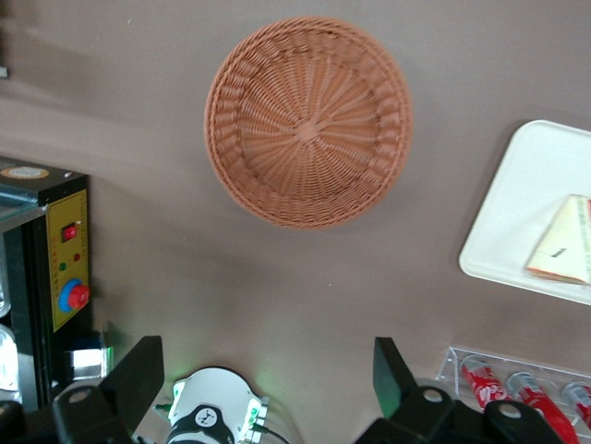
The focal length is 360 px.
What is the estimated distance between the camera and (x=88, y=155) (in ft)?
1.983

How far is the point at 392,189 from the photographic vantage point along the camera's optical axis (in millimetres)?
585

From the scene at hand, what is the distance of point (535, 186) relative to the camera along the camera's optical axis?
1.848ft

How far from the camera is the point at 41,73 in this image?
564 mm

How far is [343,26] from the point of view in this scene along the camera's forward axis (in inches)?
18.06

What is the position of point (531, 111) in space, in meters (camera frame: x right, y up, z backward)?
(0.347, 0.171, -0.528)

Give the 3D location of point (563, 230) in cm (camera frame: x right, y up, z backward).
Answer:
(43.4, -0.6, -58.0)

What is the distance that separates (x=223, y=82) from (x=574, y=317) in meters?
0.718

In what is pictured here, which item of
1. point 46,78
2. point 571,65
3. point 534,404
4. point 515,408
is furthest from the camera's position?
point 534,404

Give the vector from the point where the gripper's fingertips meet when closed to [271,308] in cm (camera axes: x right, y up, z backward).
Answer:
(-3.8, -10.3, -52.0)

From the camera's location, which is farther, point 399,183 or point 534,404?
point 534,404

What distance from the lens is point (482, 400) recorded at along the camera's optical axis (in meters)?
0.599

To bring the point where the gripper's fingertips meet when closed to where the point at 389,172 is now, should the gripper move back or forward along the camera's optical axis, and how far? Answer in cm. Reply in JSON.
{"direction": "forward", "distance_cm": 36.0}

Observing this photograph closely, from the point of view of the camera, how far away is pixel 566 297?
2.054 ft

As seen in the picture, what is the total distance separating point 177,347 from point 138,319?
0.096m

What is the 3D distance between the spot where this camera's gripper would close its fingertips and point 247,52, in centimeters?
43.2

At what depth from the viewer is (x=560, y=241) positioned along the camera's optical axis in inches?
23.11

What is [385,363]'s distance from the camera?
12.5 centimetres

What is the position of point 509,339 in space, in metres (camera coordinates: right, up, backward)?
(0.396, -0.210, -0.667)

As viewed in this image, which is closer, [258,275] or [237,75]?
[237,75]

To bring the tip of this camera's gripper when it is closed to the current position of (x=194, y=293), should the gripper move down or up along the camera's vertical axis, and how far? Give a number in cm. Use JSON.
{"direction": "down", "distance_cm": 7.5}

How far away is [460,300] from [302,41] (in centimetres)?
50.7

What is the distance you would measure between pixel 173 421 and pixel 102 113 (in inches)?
21.84

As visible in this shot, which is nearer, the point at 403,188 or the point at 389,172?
the point at 389,172

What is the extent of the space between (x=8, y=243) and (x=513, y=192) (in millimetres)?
771

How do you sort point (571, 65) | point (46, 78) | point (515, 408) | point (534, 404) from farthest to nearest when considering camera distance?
point (534, 404) > point (46, 78) > point (571, 65) > point (515, 408)

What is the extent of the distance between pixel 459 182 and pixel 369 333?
32.1 centimetres
